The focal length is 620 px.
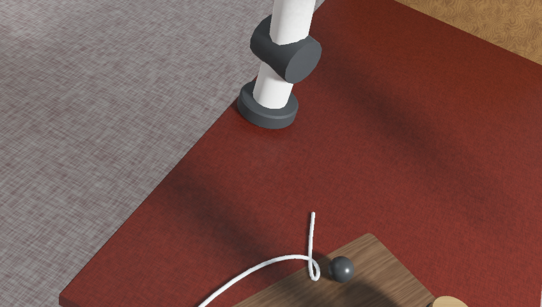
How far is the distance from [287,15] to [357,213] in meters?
0.380

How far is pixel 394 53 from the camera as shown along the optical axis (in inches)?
63.29

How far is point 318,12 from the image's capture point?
1.666 m

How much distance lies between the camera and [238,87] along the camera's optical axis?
2533 millimetres

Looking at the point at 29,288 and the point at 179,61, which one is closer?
the point at 29,288

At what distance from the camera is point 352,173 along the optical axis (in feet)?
3.986

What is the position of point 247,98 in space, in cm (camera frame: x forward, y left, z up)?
(124.8, 4.9, 11.2)

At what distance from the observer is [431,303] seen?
893mm

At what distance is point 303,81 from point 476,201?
45.7 centimetres

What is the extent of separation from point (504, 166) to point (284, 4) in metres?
0.637

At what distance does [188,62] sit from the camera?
2569 millimetres

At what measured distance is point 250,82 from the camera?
1.290m

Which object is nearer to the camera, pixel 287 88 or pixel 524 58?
pixel 287 88

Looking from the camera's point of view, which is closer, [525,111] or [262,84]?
[262,84]

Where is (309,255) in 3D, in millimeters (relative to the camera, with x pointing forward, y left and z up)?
(1025, -64, -170)

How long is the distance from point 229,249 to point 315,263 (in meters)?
0.143

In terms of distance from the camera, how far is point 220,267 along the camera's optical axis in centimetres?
97.0
